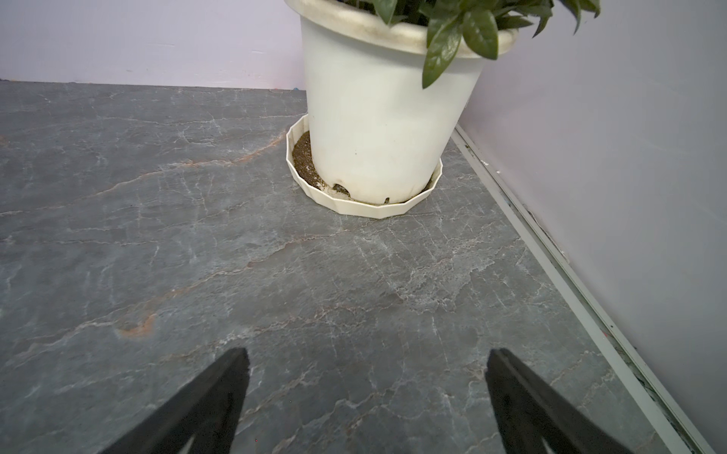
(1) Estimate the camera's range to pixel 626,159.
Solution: 23.6 centimetres
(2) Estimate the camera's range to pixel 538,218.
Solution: 31.8 centimetres
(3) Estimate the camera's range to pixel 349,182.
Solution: 21.6 centimetres
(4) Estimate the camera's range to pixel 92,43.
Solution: 29.2 centimetres
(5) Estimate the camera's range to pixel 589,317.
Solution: 20.8 centimetres
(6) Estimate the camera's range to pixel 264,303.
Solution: 17.9 centimetres
